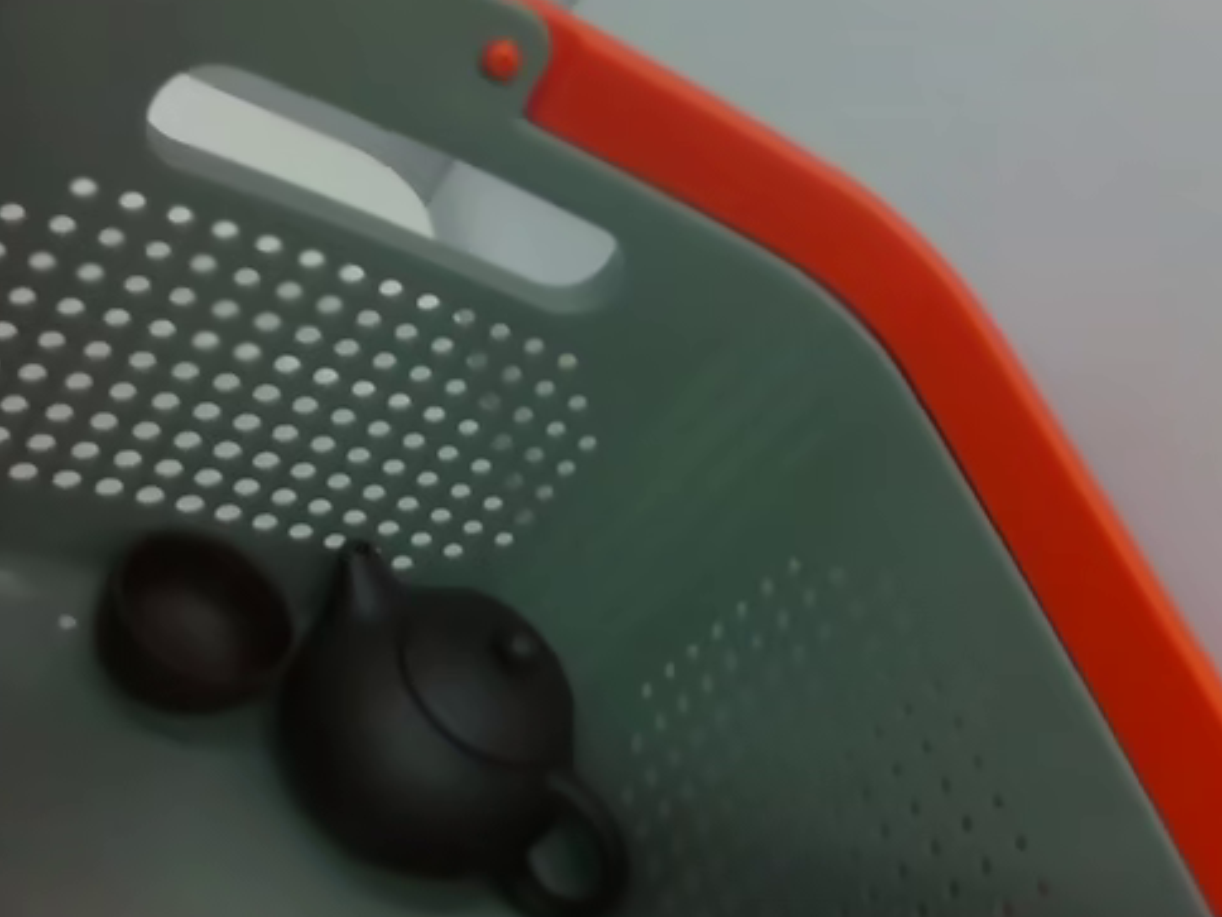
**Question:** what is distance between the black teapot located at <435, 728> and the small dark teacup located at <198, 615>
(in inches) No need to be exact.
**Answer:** roughly 3 inches

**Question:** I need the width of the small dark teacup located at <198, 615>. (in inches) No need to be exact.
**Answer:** roughly 2 inches

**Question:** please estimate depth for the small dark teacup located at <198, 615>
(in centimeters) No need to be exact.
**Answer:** roughly 38 centimeters

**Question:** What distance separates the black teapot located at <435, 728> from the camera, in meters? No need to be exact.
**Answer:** roughly 0.36 meters

